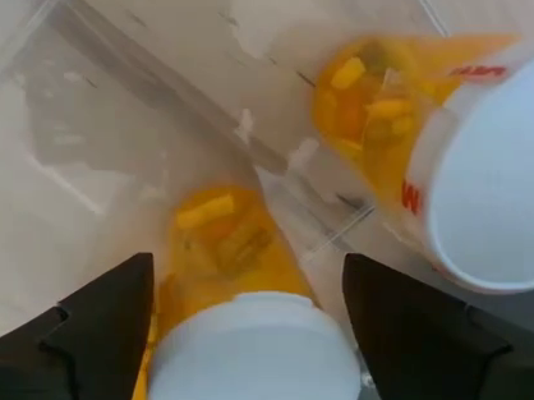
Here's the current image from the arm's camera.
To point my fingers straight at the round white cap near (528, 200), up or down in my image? up
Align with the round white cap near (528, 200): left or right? right
